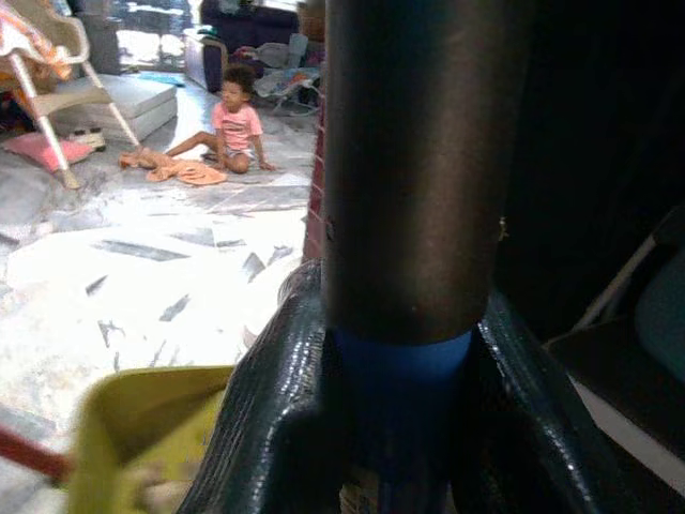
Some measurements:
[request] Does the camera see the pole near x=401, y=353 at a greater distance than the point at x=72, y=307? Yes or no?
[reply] No
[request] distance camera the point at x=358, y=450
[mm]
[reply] 66 millimetres
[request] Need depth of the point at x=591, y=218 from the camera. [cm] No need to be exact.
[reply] 86 centimetres
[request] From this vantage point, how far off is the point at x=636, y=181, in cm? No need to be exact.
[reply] 85 centimetres
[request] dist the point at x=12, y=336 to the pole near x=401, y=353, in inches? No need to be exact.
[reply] 57 inches
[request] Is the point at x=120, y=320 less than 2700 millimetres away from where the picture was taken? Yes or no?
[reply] Yes
